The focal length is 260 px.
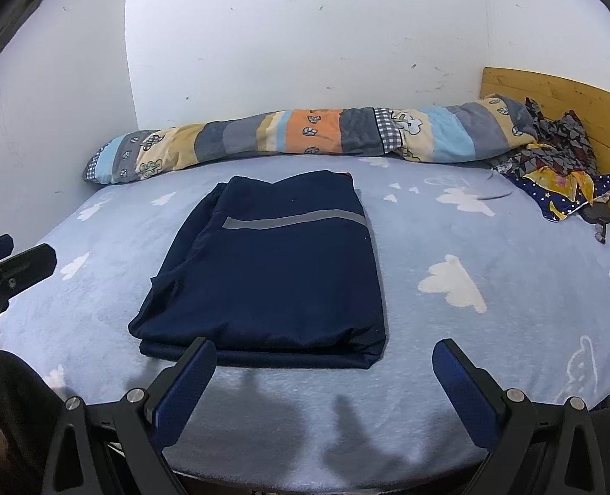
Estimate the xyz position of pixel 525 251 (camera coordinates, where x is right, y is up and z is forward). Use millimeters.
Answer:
(356, 0, 314)

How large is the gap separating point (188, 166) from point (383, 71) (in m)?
0.962

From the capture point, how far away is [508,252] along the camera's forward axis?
0.317 metres

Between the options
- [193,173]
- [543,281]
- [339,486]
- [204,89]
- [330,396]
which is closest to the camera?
[339,486]

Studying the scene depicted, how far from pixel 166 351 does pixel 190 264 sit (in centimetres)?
12.0

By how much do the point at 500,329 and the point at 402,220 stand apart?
0.241 metres

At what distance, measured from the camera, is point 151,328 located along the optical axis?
0.259m

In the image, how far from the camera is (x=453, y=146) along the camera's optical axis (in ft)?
2.027

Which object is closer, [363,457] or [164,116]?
[363,457]

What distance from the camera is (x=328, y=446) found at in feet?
0.573

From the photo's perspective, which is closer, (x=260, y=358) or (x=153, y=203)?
(x=260, y=358)

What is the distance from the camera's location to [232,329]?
240 mm

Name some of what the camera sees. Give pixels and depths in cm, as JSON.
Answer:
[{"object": "bed", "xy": [508, 326], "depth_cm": 22.3}, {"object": "dark navy garment", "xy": [270, 266], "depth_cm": 30.3}]

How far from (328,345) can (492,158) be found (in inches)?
30.02

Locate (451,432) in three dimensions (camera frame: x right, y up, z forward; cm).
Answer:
(12.7, -16.2, 16.1)

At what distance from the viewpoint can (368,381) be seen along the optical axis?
21.6cm

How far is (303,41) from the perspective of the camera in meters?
0.941

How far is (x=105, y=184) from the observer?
889 millimetres
